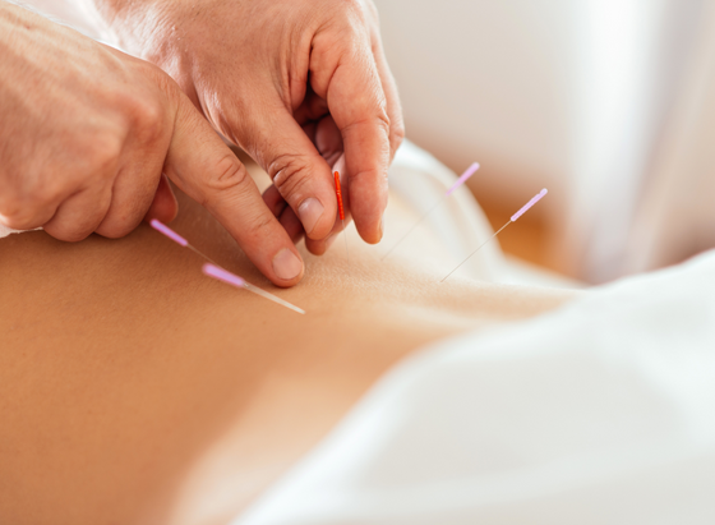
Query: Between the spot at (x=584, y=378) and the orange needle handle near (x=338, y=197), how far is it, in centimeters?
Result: approx. 14.0 centimeters
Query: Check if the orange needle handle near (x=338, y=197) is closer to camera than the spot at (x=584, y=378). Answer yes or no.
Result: no
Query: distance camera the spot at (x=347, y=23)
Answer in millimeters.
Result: approx. 379 millimeters
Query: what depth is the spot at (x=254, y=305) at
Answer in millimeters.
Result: approx. 324 millimeters
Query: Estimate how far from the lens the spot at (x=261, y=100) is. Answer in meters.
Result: approx. 0.363 meters
